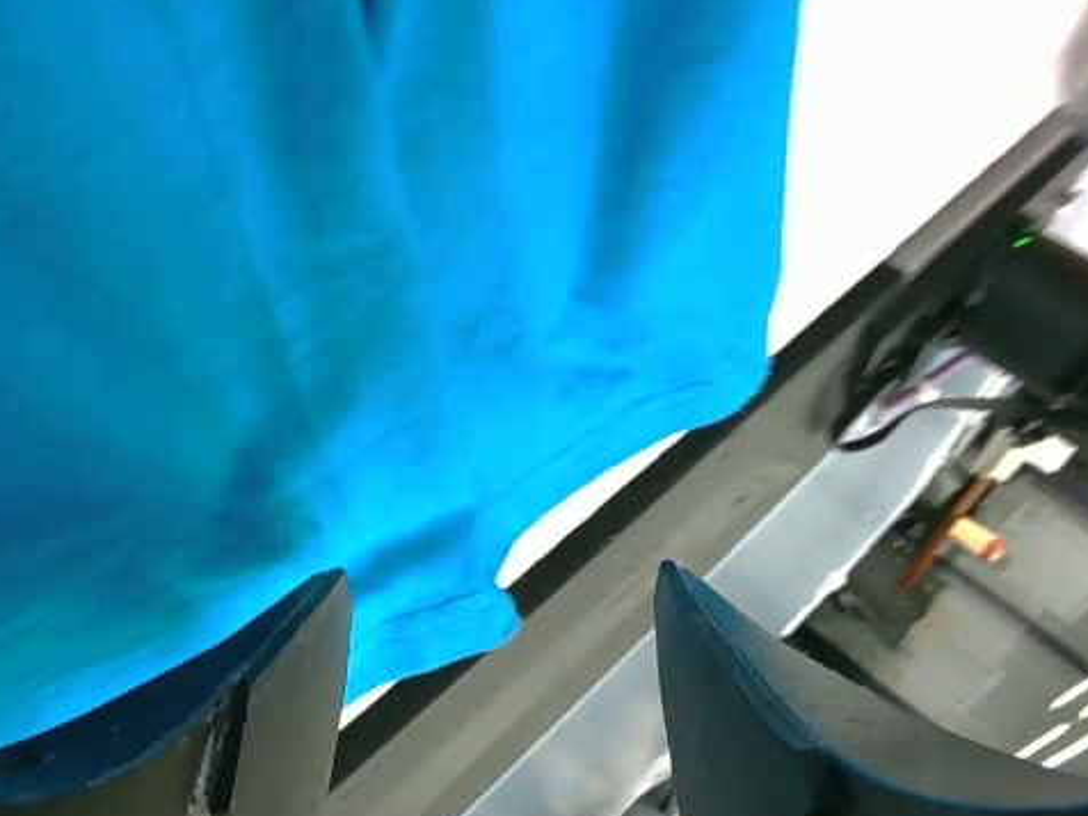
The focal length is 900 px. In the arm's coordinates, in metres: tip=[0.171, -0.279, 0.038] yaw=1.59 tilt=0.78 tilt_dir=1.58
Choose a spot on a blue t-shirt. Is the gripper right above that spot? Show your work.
Blue t-shirt: pixel (222, 259)
Going straight down, the gripper lands at: (398, 497)
Error right in the picture ≈ -0.018 m
Error up in the picture ≈ 0.060 m
Picture right, in the arm's axes = (cos(yaw), sin(yaw)) = (cos(1.59), sin(1.59)) = (-0.019, 1.000)
Picture up, in the arm's axes = (-sin(yaw), cos(yaw)) = (-1.000, -0.019)
Move = error right · picture right + error up · picture up = -0.018 · (-0.019, 1.000) + 0.060 · (-1.000, -0.019) = (-0.060, -0.019) m
New position = tip + move = (0.171, -0.279) + (-0.060, -0.019) = (0.111, -0.298) m
Distance to move = √((-0.060)² + (-0.019)²) = 0.063 m
Lined up (within 0.02 m)? 0.063 ≥ 0.02, so no
